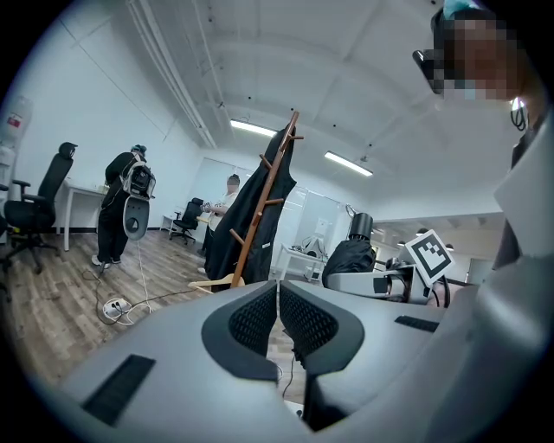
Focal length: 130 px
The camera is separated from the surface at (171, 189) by 3.0 meters.
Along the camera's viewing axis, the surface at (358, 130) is 2.5 meters out.
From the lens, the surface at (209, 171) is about 3.6 meters away.
